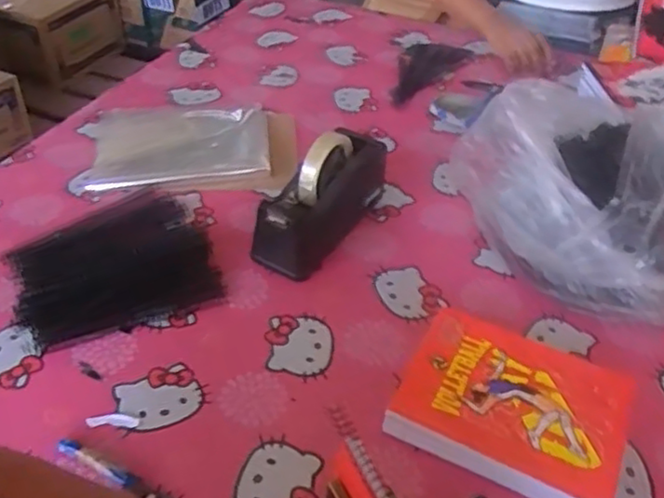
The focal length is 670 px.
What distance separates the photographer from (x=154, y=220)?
0.878 meters

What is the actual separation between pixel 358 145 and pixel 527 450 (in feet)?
1.413

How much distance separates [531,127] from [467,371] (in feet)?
0.910

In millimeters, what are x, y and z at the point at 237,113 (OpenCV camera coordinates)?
(-155, -224, 1076)

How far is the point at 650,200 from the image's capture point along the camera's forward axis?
671 mm

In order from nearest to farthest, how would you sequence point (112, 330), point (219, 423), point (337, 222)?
point (219, 423) < point (112, 330) < point (337, 222)

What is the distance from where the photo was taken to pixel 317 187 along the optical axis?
81.3 cm

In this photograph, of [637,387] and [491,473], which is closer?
[491,473]

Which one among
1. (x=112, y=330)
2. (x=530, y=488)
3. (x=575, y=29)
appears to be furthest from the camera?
(x=575, y=29)

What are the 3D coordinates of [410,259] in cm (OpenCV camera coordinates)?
(9.8, 1.1, 84.6)

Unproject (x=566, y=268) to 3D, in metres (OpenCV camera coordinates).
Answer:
(0.251, 0.019, 0.723)

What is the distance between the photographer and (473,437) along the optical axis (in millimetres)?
623

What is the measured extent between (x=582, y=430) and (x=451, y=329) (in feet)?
0.512

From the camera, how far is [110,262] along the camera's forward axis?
0.784 m

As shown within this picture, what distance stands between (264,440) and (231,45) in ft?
2.840

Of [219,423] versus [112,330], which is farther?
[112,330]

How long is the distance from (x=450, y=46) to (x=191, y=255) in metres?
0.802

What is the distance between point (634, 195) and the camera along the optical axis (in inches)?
25.66

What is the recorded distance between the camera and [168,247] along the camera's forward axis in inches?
31.34

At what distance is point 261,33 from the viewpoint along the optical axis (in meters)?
1.316

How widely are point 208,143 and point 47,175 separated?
0.235 metres

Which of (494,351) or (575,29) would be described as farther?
(575,29)

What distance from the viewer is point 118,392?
27.09 inches
